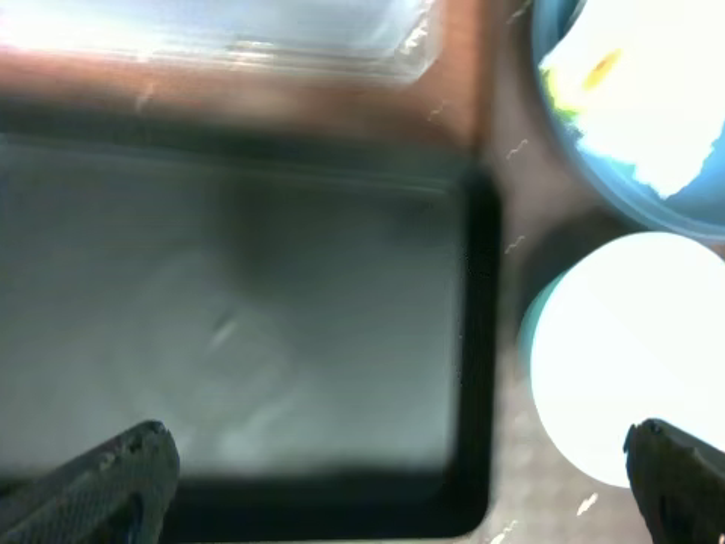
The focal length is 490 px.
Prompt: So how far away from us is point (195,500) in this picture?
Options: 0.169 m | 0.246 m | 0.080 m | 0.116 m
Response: 0.246 m

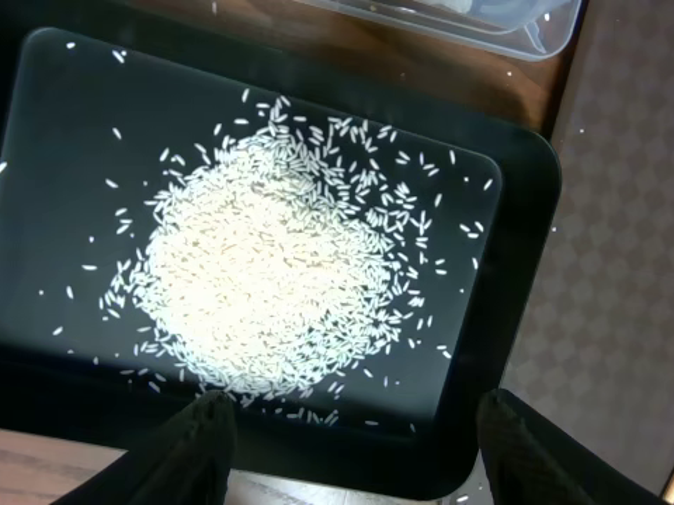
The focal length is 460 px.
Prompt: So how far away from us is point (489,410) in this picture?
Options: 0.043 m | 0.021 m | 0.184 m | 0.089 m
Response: 0.089 m

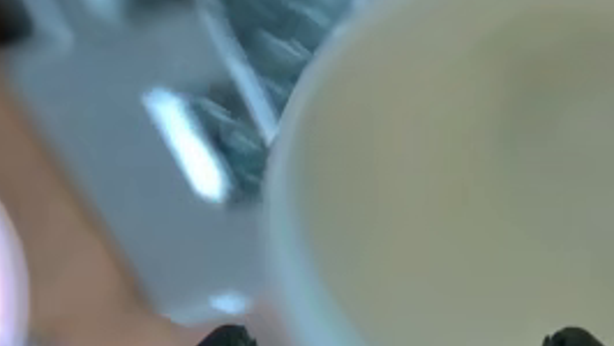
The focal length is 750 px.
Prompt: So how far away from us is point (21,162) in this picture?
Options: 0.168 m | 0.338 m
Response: 0.338 m

